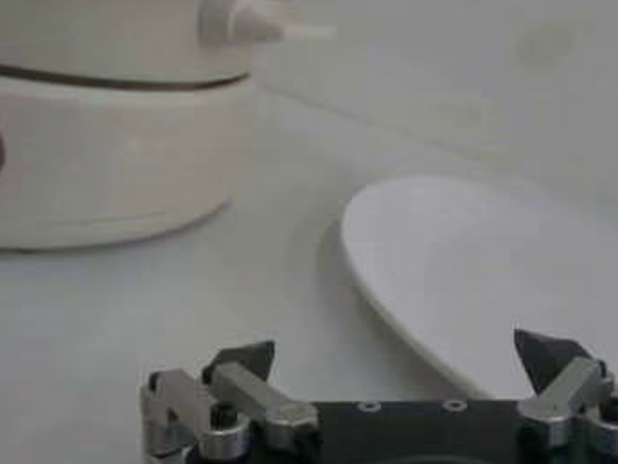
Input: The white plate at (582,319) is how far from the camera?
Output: 0.370 m
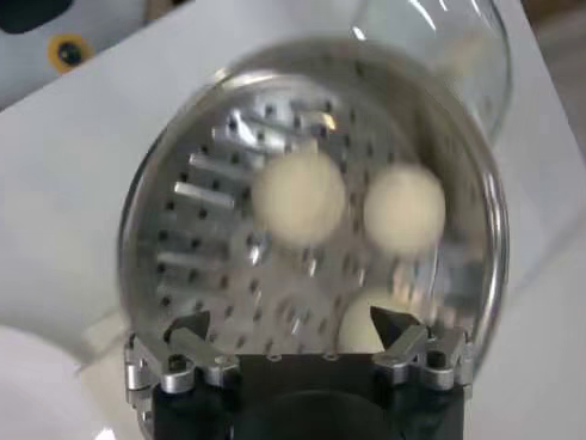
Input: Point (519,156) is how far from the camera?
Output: 0.653 m
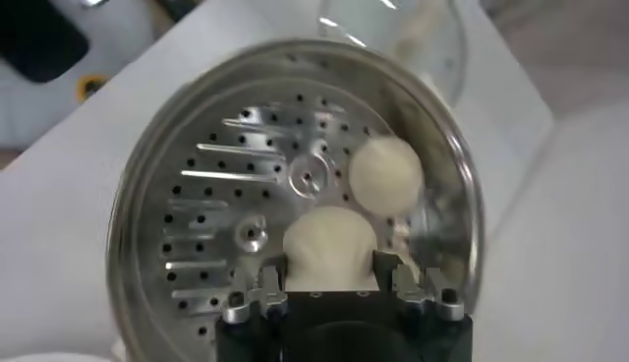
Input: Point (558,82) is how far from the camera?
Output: 0.758 m
